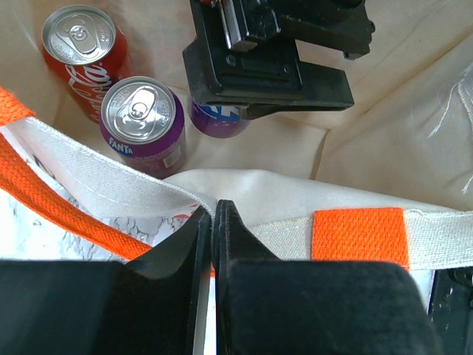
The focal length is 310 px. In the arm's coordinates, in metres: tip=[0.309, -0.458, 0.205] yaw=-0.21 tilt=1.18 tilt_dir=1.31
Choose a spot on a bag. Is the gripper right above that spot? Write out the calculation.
Bag: at (407, 142)
Where the gripper would land: (203, 238)
Error right in the picture ≈ 0.138 m
Error up in the picture ≈ 0.055 m
Picture right, in the arm's axes = (cos(yaw), sin(yaw)) = (cos(-0.21), sin(-0.21)) = (0.978, -0.208)
Picture up, in the arm's axes = (-sin(yaw), cos(yaw)) = (0.208, 0.978)
Move = error right × picture right + error up × picture up = 0.138 × (0.978, -0.208) + 0.055 × (0.208, 0.978) = (0.146, 0.025) m
Target = tip + move = (0.309, -0.458) + (0.146, 0.025) = (0.455, -0.433) m
Distance to move = √(0.146² + 0.025²) = 0.148 m
Lined up (within 0.02 m)? 0.148 ≥ 0.02, so no
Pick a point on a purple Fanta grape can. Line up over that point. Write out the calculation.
Purple Fanta grape can: at (217, 121)
Where the gripper would land: (203, 238)
Error right in the picture ≈ 0.007 m
Error up in the picture ≈ 0.089 m
Picture right, in the arm's axes = (cos(yaw), sin(yaw)) = (cos(-0.21), sin(-0.21)) = (0.978, -0.208)
Picture up, in the arm's axes = (-sin(yaw), cos(yaw)) = (0.208, 0.978)
Move = error right × picture right + error up × picture up = 0.007 × (0.978, -0.208) + 0.089 × (0.208, 0.978) = (0.025, 0.086) m
Target = tip + move = (0.309, -0.458) + (0.025, 0.086) = (0.334, -0.372) m
Distance to move = √(0.025² + 0.086²) = 0.090 m
Lined up before the move (within 0.02 m)? 0.090 ≥ 0.02, so no
